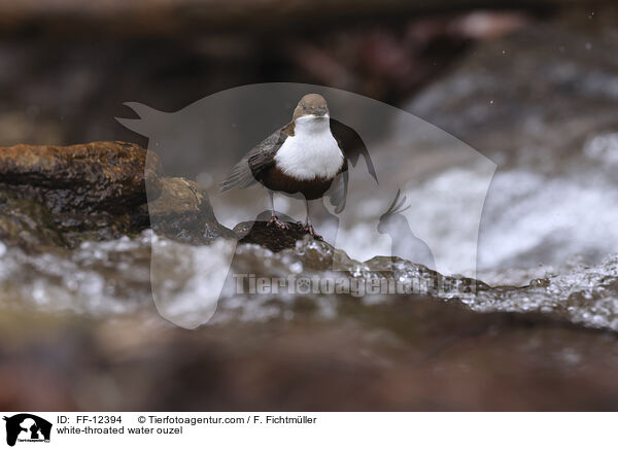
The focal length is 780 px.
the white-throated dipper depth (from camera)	74.6 cm.
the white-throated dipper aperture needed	9.2 cm.
